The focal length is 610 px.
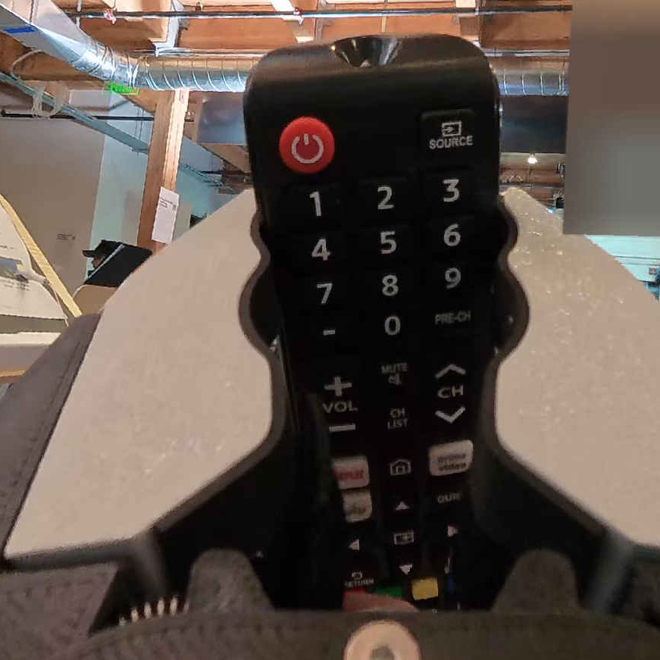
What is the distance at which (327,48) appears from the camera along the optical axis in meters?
0.105

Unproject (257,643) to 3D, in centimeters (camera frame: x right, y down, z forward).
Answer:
(-0.5, 2.5, 5.5)

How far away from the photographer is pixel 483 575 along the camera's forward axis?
0.142 m

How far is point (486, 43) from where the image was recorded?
4.204m

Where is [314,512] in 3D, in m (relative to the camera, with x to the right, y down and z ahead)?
(-0.002, 0.033, 0.122)

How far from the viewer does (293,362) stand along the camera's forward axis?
0.124 m

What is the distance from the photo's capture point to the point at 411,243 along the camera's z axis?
0.113m

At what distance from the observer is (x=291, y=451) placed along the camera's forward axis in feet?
0.274

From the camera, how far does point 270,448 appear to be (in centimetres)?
7.5

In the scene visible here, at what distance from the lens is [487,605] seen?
0.141 meters

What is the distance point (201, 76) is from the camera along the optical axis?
4.433 metres

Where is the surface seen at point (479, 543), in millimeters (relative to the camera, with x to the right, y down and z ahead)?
(34, 46, 140)
